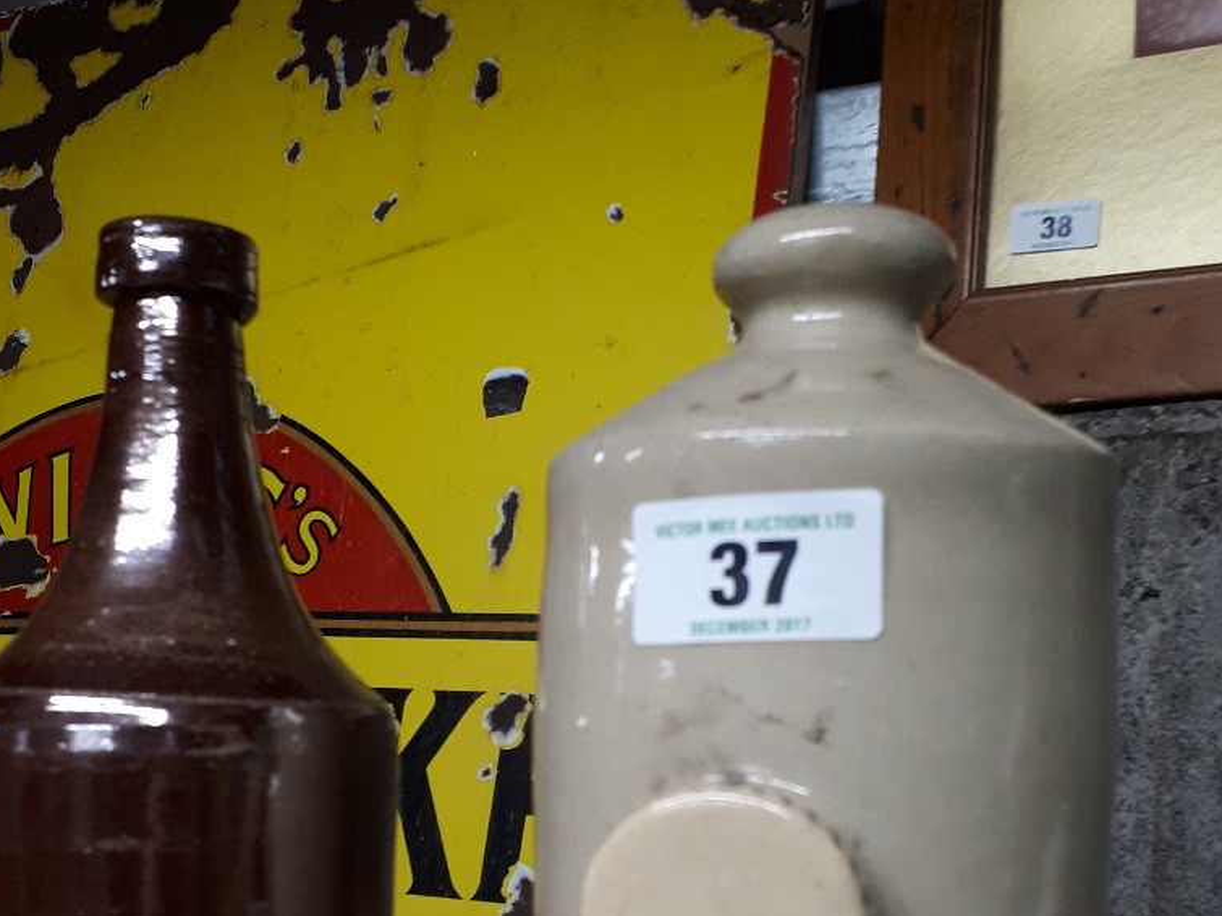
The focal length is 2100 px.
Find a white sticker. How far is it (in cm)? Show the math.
Location: (759, 568)
Edge pixels: (635, 578), (882, 557)
Size in pixels = √((882 - 635)² + (578 - 557)²) = 248 px
Real size ≈ 5.0 cm
Depth = focal length × real size / size in pixels = 2100 × 5.0 / 248 = 42.3 cm
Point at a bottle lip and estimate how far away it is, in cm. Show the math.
Location: (835, 259)
Edge pixels: (714, 266), (954, 254)
Size in pixels = √((954 - 714)² + (266 - 254)²) = 240 px
Real size ≈ 5.2 cm
Depth = focal length × real size / size in pixels = 2100 × 5.2 / 240 = 45.5 cm
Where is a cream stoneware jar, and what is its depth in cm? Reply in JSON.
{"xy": [819, 853], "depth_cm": 41.4}
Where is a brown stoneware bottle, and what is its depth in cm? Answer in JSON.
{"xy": [165, 866], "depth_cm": 45.6}
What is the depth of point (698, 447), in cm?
43.2
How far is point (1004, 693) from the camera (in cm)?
42.5
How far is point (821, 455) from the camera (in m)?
0.42
